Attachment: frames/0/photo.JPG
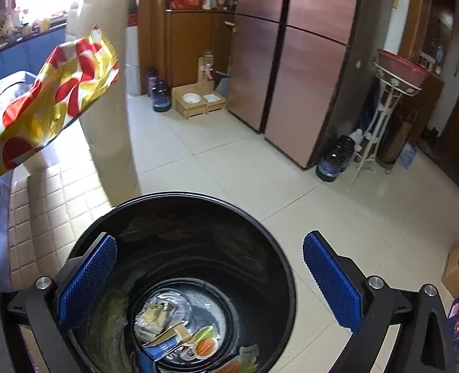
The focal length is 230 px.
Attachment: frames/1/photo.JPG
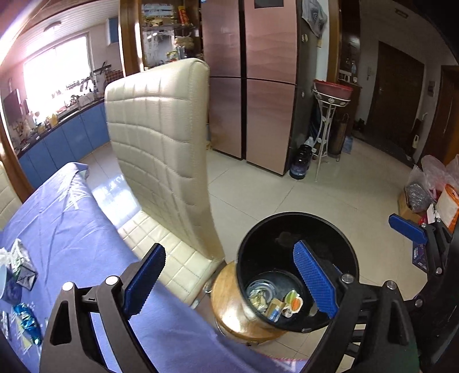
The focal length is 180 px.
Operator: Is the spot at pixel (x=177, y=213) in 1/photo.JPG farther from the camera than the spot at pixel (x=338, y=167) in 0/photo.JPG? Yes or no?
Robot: No.
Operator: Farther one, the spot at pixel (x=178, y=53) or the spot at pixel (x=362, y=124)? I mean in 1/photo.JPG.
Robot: spot at pixel (x=362, y=124)
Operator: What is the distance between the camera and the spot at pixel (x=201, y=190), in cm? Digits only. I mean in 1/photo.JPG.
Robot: 31.3
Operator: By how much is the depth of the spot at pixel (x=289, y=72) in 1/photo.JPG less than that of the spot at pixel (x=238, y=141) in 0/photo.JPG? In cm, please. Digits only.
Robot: 60.1
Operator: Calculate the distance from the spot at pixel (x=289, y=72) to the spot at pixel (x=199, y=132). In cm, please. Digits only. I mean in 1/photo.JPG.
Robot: 104.1
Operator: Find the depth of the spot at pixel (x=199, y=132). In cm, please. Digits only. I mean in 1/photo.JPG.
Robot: 24.7
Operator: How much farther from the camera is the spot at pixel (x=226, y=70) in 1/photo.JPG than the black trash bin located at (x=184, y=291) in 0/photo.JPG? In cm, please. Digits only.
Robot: 76.0
